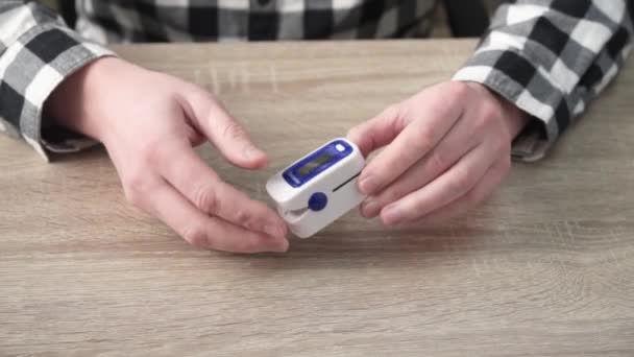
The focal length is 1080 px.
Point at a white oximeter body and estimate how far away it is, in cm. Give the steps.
Position in the image: (318, 187)
Opposite edges: (284, 219), (359, 150)
Apparent size = √((359 − 284)² + (219 − 150)²) = 102 px
True size ≈ 5.6 cm
Distance from the camera = focal length × true size / apparent size = 1080 × 5.6 / 102 = 59.3 cm
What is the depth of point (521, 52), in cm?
68.6
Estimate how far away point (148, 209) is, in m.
0.616
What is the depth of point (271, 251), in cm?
60.4
